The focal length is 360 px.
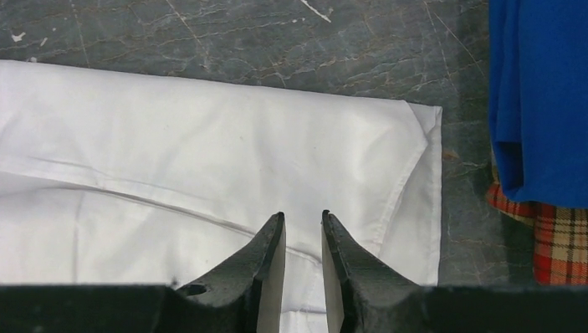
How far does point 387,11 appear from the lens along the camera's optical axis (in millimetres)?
281

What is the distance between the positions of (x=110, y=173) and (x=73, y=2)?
0.492 feet

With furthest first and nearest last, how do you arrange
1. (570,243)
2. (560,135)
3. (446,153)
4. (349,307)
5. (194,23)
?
(194,23) > (446,153) > (570,243) > (560,135) > (349,307)

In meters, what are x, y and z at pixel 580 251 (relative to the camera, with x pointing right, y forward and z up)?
(0.164, 0.197, -0.048)

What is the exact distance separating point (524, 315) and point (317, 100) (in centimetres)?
23.8

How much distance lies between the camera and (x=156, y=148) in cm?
27.2

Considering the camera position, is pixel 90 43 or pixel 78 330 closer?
pixel 78 330

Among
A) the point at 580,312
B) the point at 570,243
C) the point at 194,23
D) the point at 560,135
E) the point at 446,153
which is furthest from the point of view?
the point at 194,23

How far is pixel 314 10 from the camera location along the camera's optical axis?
0.29 metres

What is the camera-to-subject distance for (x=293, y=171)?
259 millimetres

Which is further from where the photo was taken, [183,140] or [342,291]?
[183,140]

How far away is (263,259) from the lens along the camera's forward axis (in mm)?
95

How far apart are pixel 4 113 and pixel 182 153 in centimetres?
14.6

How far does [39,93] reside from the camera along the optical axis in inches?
11.11

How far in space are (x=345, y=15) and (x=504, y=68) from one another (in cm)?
12.8

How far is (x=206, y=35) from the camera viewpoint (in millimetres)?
292

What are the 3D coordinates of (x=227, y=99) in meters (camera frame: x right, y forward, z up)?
(-0.048, 0.267, 0.049)

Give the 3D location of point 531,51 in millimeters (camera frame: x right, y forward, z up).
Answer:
(127, 189, 61)

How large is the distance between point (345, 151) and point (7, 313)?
0.23 m

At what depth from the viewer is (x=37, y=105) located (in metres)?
0.28

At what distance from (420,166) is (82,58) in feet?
0.92

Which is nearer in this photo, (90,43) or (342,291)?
(342,291)

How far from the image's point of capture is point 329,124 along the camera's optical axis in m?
0.26
